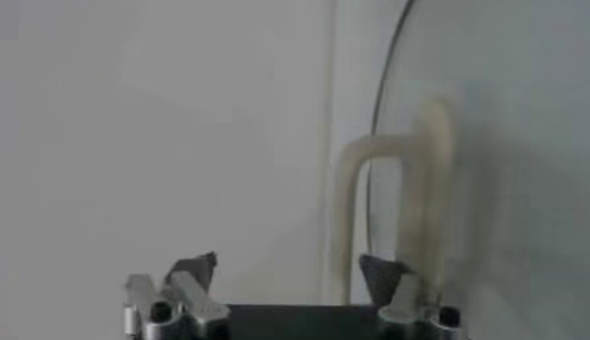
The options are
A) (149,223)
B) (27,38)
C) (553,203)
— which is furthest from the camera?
(149,223)

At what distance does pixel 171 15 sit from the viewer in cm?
42.7

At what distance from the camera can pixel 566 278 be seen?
0.490 ft

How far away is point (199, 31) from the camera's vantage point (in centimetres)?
43.5

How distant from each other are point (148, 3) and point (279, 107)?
0.167m

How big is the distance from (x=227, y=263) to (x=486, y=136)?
382 millimetres

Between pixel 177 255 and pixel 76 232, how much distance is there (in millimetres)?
114

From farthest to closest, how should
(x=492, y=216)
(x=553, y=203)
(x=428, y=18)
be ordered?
(x=428, y=18)
(x=492, y=216)
(x=553, y=203)

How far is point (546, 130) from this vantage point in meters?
0.156

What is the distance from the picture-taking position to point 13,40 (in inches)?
16.27

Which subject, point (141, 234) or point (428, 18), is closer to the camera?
point (428, 18)

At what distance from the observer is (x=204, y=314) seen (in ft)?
0.499

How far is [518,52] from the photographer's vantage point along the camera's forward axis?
0.550 ft

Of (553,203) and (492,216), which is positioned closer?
(553,203)

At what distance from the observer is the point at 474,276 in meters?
0.202

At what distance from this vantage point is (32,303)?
1.623ft

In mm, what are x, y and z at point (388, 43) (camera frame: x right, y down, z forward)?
(64, -88, 304)

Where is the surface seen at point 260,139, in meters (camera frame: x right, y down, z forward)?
(-0.038, -0.033, 0.476)

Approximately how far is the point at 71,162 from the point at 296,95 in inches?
9.85

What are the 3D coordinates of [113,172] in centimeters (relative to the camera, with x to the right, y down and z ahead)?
(-19.6, 0.3, 46.5)

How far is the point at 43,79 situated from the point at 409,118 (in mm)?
367

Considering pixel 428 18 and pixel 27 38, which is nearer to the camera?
pixel 428 18

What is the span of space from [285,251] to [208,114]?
7.23 inches
